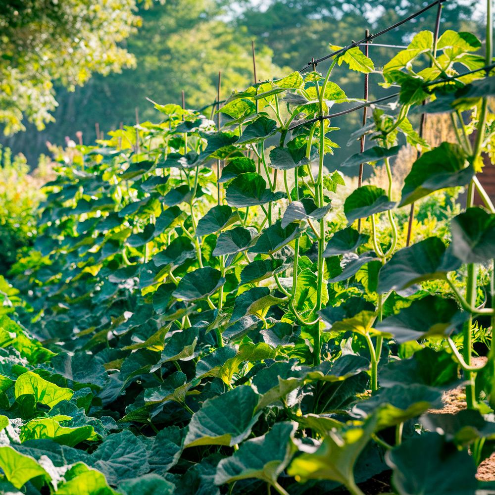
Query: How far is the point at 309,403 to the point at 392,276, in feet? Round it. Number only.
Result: 2
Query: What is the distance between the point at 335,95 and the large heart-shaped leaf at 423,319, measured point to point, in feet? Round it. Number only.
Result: 4
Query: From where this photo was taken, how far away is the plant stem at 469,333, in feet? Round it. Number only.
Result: 6
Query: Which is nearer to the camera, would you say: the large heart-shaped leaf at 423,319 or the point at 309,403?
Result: large heart-shaped leaf at 423,319
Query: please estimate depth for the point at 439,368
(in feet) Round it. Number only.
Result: 6
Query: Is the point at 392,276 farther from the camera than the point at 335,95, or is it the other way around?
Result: point at 335,95
